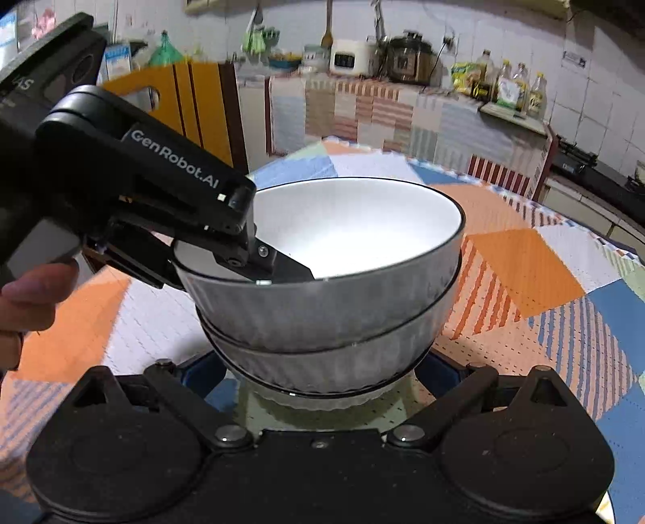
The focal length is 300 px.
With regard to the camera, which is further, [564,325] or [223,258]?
[564,325]

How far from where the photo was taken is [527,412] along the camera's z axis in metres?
0.055

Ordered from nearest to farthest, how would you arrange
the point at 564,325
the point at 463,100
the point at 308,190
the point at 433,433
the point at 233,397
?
the point at 433,433, the point at 308,190, the point at 233,397, the point at 564,325, the point at 463,100

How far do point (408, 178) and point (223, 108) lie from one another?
1.248 ft

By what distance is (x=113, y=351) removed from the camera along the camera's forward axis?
0.208 meters

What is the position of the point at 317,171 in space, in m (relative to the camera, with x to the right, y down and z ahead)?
(-0.002, -0.161, 0.427)

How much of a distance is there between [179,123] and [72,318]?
411 millimetres

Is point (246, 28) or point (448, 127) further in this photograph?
point (246, 28)

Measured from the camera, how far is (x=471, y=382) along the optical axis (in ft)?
0.255

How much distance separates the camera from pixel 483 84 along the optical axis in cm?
100.1

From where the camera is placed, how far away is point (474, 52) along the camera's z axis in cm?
98.7

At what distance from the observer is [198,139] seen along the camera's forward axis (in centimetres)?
50.6

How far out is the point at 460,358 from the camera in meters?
0.204

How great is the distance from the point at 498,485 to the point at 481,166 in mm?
1220

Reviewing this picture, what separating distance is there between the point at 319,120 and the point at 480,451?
4.854ft

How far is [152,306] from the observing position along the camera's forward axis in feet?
0.798

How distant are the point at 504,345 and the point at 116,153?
0.270m

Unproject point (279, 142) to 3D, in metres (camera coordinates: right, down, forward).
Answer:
(-0.212, -0.747, 1.509)

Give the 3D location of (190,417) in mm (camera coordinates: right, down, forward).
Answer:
(-30, 32, 61)

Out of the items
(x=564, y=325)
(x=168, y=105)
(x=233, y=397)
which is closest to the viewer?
(x=233, y=397)

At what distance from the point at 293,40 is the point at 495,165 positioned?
57.57 inches

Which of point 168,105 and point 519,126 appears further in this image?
point 519,126

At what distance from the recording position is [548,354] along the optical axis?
196mm
